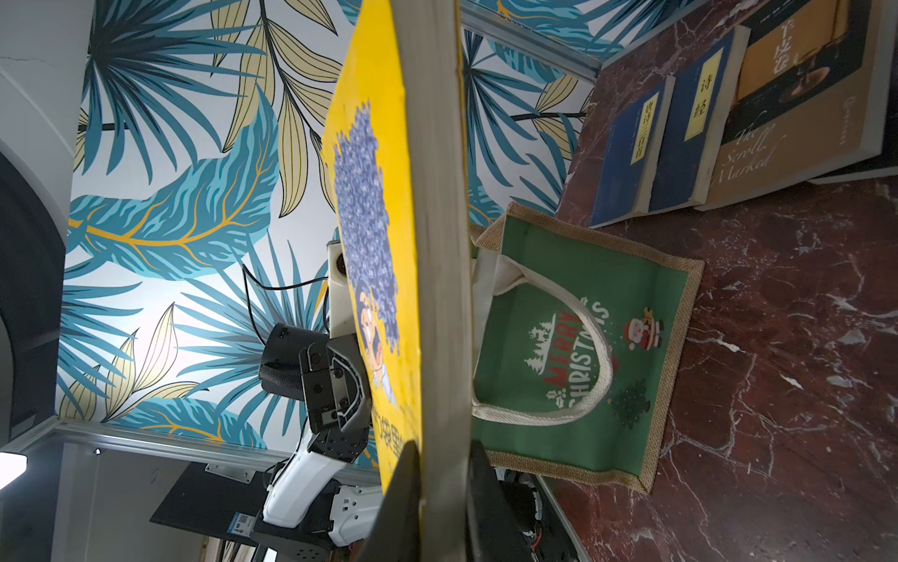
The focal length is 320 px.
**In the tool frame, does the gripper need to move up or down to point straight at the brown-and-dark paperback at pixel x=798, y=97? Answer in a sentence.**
In the gripper's frame, pointing straight at the brown-and-dark paperback at pixel x=798, y=97 requires the gripper to move up.

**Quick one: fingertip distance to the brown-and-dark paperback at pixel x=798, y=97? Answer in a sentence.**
The gap between the jaw tips and the brown-and-dark paperback at pixel x=798, y=97 is about 16.5 inches.

